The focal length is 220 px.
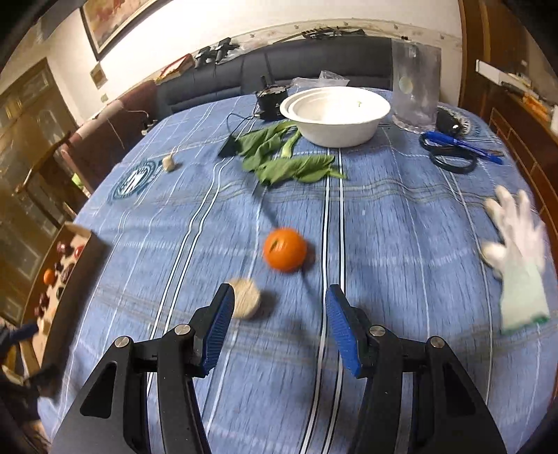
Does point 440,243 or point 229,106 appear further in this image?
point 229,106

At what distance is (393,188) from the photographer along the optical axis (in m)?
0.190

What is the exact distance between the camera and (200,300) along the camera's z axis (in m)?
0.171

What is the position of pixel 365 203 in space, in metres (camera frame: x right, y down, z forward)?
(0.085, -0.029, 0.192)

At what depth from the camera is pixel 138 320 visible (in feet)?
0.555

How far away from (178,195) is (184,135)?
0.233 metres

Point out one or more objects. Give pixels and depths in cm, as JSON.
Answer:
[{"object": "loose orange", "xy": [284, 249], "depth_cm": 15.4}, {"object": "bench", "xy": [325, 58], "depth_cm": 78.6}]

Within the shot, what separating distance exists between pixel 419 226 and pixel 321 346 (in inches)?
5.13

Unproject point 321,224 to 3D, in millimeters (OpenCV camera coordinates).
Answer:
(39, -8, 188)

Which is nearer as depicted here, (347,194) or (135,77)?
(347,194)

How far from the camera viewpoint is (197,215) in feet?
0.771

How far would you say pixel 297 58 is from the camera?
32.46 inches

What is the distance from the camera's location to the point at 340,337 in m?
0.087

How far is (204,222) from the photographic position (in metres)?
0.224

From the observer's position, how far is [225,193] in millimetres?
243

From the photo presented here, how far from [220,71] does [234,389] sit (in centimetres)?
138.4

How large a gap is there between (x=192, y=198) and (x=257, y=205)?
0.100 metres

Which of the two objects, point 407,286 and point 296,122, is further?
point 296,122
